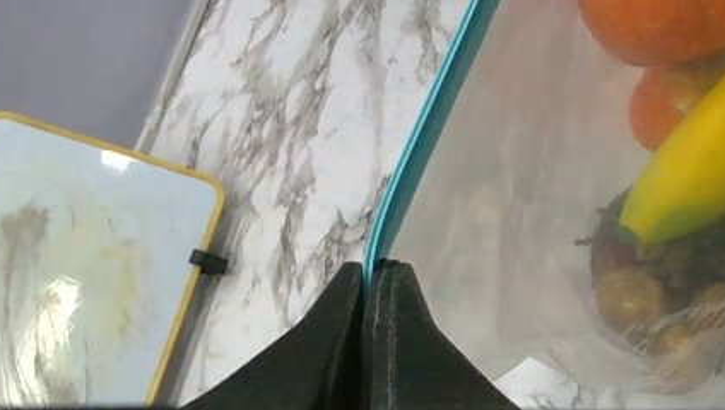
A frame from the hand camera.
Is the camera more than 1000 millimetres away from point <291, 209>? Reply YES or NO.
NO
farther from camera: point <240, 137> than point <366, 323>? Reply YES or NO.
YES
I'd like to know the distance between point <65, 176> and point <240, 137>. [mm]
Going straight from point <65, 176> to point <240, 137> covers 153 millimetres.
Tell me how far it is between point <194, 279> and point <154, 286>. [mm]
The direct distance between point <194, 279> and point <154, 286> works out to 31 millimetres.
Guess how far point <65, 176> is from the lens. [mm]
Seen from the camera, point <65, 176> lies at a depth of 618 millimetres.
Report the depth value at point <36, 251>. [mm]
The estimated depth of point <36, 251> from the camera is 606 millimetres.
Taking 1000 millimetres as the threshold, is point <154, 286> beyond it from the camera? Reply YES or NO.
NO
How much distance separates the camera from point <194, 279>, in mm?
From where the picture was taken, point <194, 279> is about 613 millimetres away.
